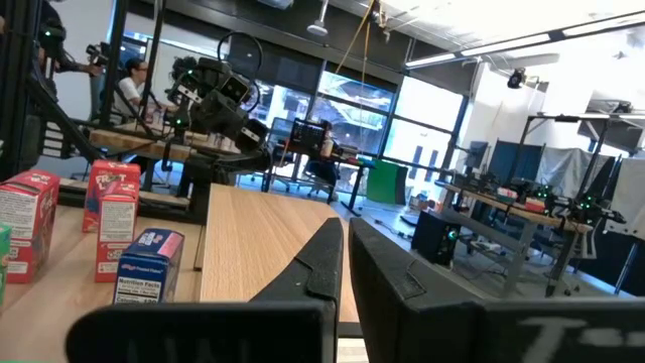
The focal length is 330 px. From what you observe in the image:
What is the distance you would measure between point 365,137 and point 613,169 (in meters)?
2.994

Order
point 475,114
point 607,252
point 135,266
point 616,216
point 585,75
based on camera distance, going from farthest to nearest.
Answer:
point 475,114 → point 585,75 → point 607,252 → point 616,216 → point 135,266

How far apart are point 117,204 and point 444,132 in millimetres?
5468

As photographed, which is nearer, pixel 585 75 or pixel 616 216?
pixel 616 216

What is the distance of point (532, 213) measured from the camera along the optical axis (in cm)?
296.3

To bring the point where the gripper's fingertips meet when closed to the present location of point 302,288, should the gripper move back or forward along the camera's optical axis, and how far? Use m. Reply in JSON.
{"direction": "back", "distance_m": 0.046}

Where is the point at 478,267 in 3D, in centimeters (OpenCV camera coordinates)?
(173.4, 95.3, 359.3)

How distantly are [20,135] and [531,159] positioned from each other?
4.381 meters

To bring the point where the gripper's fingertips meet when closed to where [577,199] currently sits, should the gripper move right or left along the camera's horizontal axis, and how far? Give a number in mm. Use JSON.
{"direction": "right", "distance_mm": 2602}

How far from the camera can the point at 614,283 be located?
3486 millimetres

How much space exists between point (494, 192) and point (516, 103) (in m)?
2.091

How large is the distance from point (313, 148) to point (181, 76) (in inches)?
150.44

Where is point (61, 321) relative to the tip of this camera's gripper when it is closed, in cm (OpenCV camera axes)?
(-27.7, 12.8, 23.2)

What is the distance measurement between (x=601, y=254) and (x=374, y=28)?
4047 mm

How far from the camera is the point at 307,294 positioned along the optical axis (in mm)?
61

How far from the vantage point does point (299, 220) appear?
37.3cm

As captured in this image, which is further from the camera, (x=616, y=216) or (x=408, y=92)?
(x=408, y=92)

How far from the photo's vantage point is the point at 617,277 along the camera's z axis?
346.8cm

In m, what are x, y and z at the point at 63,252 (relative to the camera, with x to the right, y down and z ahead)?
(-0.363, 0.103, 0.467)

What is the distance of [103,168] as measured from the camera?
0.578 meters

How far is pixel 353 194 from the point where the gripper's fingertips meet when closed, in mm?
4867

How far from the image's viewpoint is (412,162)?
5333mm

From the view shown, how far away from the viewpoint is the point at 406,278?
0.067 meters

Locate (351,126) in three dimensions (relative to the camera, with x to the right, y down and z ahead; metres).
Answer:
(0.497, -0.828, 5.133)

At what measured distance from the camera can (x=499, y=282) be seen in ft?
10.809

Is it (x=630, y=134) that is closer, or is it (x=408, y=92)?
(x=630, y=134)

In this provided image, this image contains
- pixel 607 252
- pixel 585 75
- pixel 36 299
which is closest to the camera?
pixel 36 299
